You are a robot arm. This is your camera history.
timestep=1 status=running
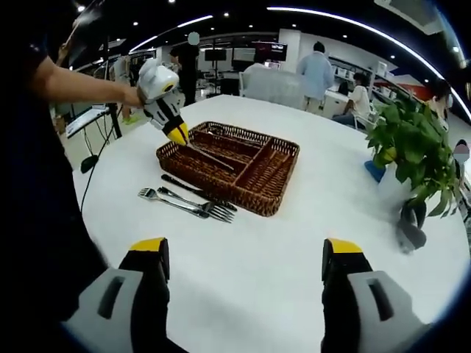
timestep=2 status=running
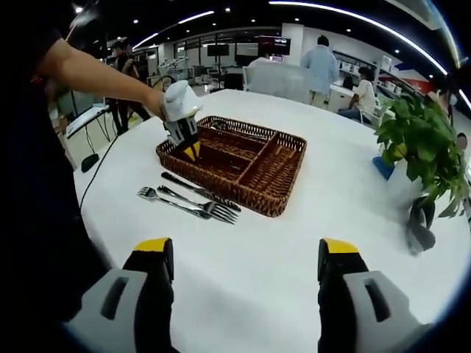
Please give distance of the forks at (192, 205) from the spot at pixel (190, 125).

19.2 cm.

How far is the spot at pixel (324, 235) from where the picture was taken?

25.6 cm.

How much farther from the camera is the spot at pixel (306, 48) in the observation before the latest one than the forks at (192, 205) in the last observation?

282.4 cm.

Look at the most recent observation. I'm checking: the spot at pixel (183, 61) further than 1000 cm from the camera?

No.

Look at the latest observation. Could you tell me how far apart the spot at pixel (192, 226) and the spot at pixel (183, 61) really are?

595.1 cm.

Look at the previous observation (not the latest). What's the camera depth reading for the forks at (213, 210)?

30.4 cm.

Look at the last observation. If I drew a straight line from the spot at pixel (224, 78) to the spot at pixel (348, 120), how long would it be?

409.5 cm.

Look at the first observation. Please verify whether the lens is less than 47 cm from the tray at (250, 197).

Yes.

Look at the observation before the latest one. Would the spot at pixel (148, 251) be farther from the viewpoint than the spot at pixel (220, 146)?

No.

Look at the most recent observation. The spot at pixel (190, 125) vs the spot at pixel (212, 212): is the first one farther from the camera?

Yes.

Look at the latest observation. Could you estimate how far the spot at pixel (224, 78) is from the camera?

389.9 cm.

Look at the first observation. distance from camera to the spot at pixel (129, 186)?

34.4 cm.

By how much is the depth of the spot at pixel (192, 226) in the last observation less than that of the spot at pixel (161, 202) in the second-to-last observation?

5.1 cm.

